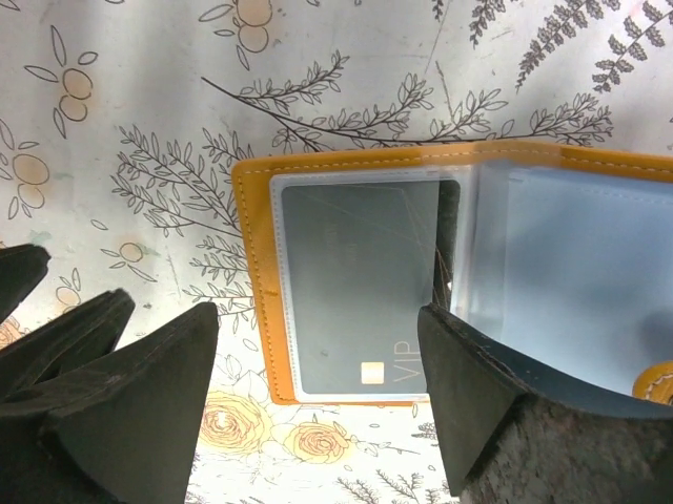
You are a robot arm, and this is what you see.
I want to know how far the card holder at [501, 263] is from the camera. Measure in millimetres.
approx. 143 millimetres
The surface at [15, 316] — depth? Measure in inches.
approx. 7.1 inches
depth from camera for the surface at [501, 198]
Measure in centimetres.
approx. 13.4 centimetres
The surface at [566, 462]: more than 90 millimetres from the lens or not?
no
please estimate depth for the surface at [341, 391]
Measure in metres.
approx. 0.178 metres
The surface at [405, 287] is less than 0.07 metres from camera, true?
no
